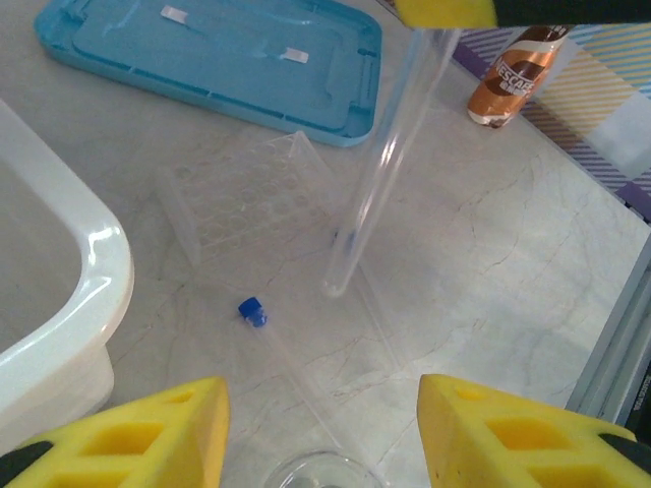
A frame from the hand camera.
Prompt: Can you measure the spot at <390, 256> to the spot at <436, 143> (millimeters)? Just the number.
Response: 175

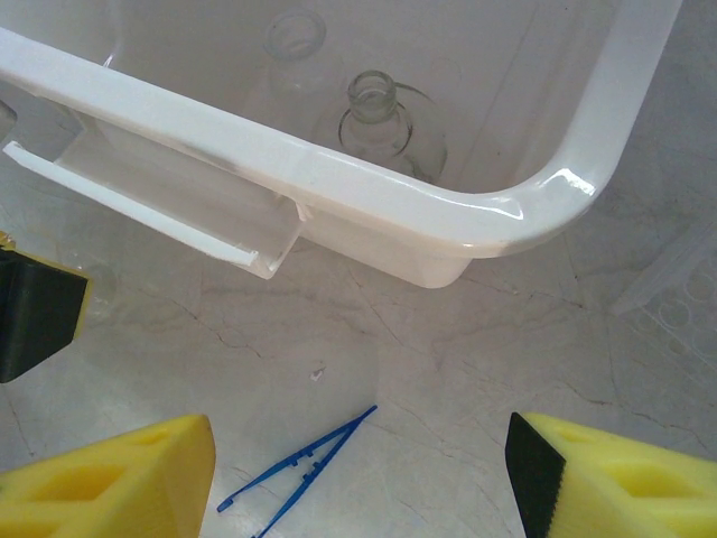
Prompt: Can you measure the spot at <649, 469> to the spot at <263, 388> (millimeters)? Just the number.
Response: 226

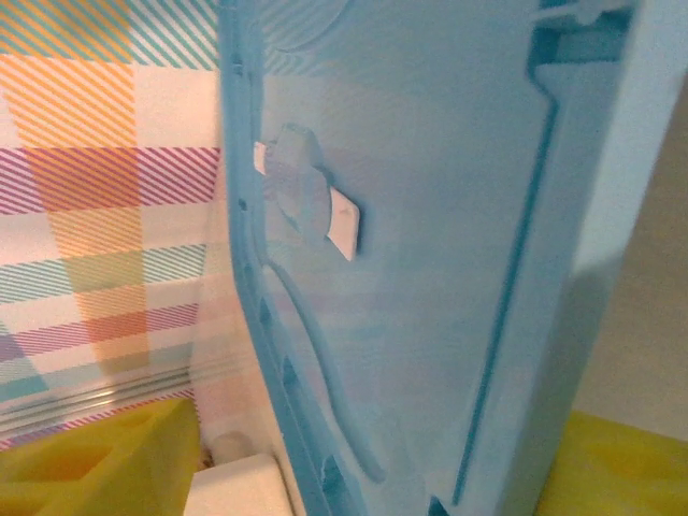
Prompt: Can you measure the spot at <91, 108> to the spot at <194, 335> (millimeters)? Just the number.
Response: 518

